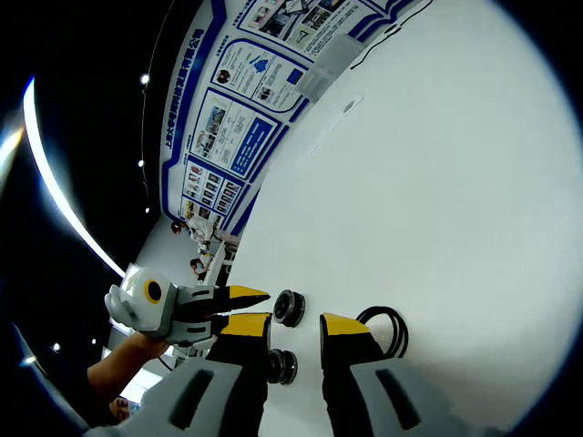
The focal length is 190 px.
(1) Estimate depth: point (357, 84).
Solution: 40.5 cm.
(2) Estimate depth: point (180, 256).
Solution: 377.0 cm.
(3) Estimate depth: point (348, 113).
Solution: 36.6 cm.
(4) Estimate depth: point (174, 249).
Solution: 377.0 cm.
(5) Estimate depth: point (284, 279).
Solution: 28.0 cm.
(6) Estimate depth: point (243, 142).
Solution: 236.1 cm.
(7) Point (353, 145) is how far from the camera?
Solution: 27.4 cm.
